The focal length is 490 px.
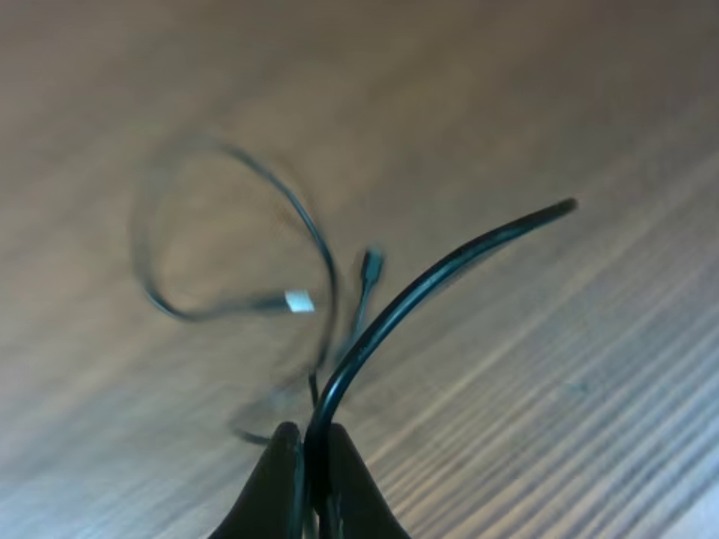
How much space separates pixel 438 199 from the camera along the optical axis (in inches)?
11.35

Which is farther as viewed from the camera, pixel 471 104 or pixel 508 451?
pixel 471 104

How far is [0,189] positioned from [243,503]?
1.112 feet

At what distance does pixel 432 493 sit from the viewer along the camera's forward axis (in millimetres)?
237

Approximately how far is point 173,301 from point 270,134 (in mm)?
122

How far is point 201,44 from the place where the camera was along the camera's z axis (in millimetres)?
334

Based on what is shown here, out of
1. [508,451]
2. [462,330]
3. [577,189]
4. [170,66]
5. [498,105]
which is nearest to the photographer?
[508,451]

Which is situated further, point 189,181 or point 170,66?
point 170,66

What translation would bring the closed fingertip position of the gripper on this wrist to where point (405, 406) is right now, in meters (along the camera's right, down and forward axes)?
(0.032, 0.035, 0.156)

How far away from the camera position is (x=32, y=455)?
9.64 inches

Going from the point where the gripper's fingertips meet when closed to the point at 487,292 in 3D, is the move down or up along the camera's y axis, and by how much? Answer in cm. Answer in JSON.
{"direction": "up", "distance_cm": 2.2}

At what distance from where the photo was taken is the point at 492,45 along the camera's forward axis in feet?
1.061

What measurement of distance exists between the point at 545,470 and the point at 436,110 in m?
0.211

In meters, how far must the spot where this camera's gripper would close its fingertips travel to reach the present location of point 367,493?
0.031

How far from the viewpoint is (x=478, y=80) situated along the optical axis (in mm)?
315

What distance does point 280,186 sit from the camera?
0.295 meters

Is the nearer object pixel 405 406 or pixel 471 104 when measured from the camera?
pixel 405 406

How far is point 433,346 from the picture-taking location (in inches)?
10.24

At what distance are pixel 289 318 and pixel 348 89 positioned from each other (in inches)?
6.14

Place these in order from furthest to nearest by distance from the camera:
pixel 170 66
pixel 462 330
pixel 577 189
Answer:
pixel 170 66 → pixel 577 189 → pixel 462 330

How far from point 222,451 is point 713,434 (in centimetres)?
23.7

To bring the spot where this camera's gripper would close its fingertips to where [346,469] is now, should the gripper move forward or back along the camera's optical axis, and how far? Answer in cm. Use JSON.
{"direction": "back", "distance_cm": 2.3}

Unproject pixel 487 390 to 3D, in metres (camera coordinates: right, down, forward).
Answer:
(0.064, 0.061, 0.252)

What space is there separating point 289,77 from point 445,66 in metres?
0.102

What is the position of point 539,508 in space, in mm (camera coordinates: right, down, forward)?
(84, 111, 234)

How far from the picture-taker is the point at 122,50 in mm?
336

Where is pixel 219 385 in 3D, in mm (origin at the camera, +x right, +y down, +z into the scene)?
(-76, 63, 256)
